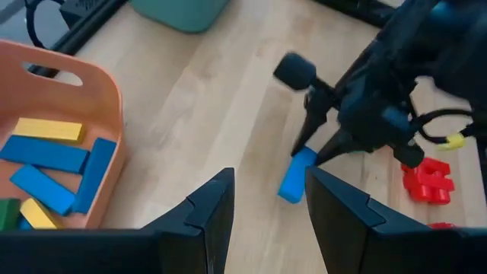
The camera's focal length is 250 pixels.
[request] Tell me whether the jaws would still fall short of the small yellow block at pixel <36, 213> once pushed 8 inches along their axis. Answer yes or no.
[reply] no
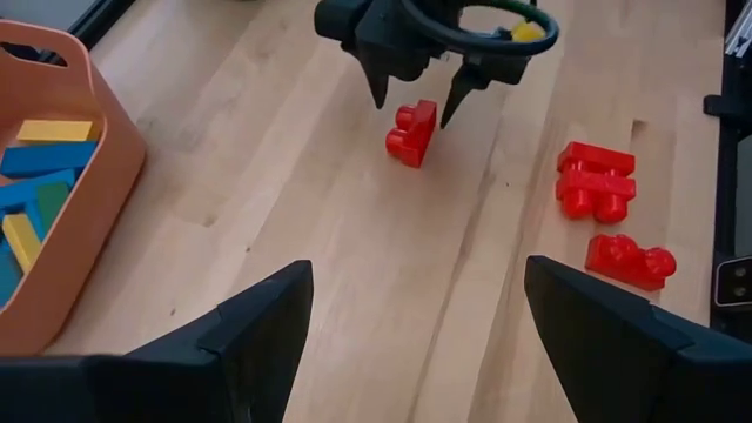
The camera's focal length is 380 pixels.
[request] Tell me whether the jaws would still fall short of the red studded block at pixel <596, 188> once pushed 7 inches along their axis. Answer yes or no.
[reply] yes
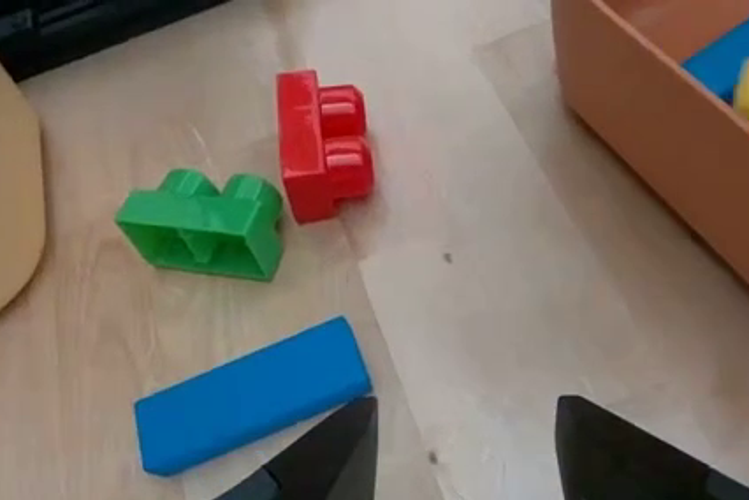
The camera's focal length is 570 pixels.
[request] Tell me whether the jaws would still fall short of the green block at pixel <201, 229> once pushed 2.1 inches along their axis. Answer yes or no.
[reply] yes
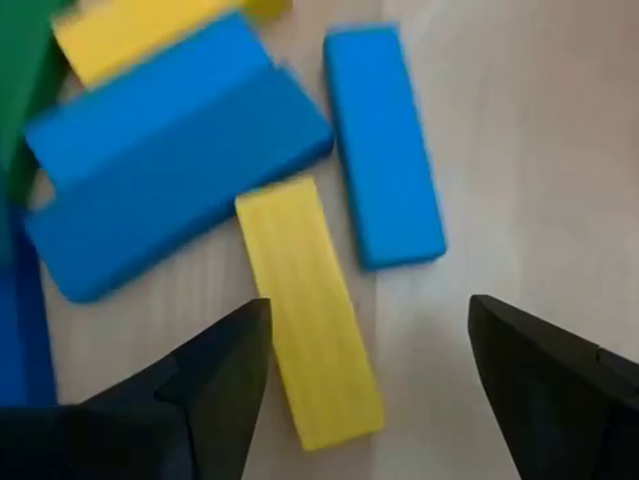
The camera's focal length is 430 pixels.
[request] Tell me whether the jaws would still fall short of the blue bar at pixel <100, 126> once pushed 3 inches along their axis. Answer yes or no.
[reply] no
